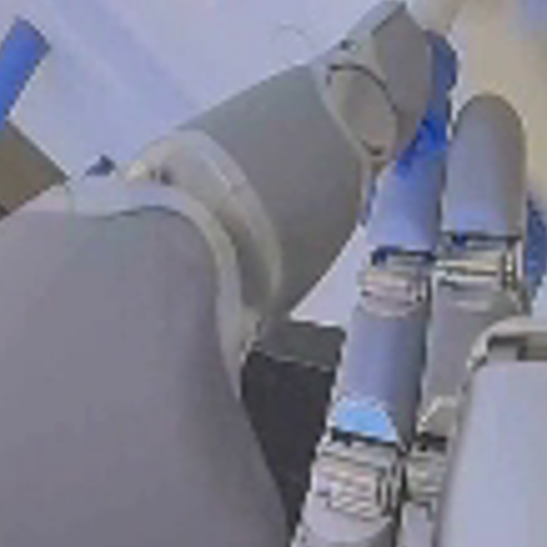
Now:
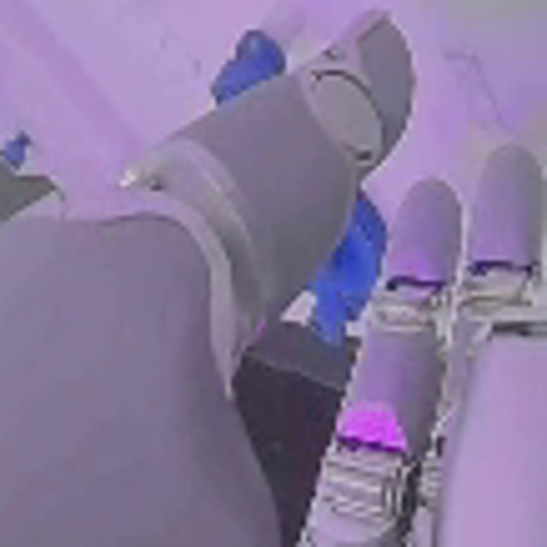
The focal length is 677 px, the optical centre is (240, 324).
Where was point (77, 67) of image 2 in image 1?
[173, 75]
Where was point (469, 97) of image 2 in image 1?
out of view
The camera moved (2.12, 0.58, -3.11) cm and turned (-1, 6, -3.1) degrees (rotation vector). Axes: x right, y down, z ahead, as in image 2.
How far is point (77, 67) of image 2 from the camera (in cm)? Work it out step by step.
Match in image 1: (173, 75)
Lens distortion: too large to triangulate
Depth by eye ≈ 26.1 cm
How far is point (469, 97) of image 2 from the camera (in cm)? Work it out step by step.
Match in image 1: out of view, so can't triangulate
Depth by eye ≈ 15.2 cm
